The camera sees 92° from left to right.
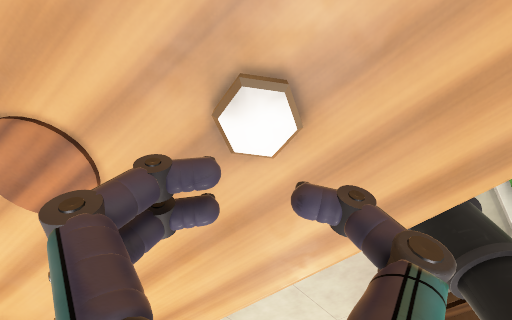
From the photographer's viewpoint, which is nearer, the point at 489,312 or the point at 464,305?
the point at 489,312

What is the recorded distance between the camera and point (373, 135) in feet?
0.51

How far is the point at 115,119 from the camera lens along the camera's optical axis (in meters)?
0.15

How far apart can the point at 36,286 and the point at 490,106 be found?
38.3 cm

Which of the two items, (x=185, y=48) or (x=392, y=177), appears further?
(x=392, y=177)

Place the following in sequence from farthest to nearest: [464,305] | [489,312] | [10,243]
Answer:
1. [464,305]
2. [489,312]
3. [10,243]

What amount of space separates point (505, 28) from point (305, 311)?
2039mm

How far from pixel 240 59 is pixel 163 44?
0.132ft

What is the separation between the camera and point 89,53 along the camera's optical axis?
0.13 meters

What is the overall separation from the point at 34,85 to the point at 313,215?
0.542ft

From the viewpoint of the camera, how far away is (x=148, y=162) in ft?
0.23

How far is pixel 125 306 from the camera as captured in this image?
0.04 metres

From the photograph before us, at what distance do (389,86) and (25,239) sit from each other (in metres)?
0.29

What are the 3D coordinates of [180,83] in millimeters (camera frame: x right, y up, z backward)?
(-42, 43, -139)

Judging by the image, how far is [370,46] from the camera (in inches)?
5.09

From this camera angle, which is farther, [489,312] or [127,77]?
[489,312]

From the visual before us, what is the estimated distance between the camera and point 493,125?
0.15 m

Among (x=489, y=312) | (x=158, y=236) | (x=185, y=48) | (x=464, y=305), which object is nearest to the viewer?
(x=158, y=236)

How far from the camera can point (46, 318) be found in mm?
260

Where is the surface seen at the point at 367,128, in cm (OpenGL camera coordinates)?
(6.8, 1.9, -15.3)

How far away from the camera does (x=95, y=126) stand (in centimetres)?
15.1

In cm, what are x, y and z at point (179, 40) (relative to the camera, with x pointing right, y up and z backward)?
(-3.9, 6.1, -12.8)

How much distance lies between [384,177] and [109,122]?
181 mm
